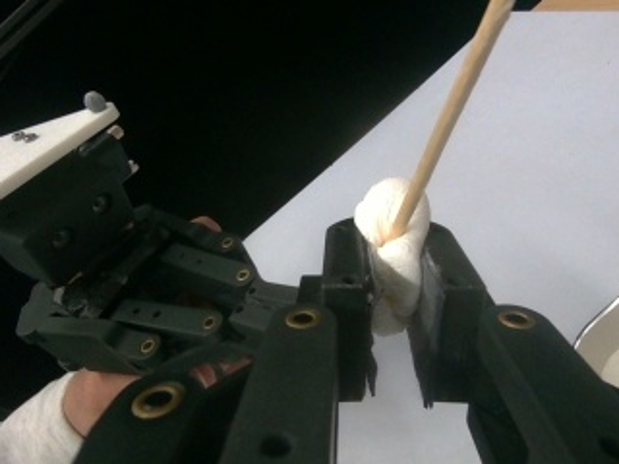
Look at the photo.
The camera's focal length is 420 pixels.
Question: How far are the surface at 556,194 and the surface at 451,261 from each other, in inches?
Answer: 8.0 in

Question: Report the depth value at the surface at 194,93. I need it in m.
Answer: 0.897 m

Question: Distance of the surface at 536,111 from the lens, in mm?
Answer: 306 mm

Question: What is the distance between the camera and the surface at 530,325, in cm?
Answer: 6.7 cm

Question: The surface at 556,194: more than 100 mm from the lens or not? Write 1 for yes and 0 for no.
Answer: 1

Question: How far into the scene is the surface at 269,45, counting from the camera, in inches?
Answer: 33.9 in

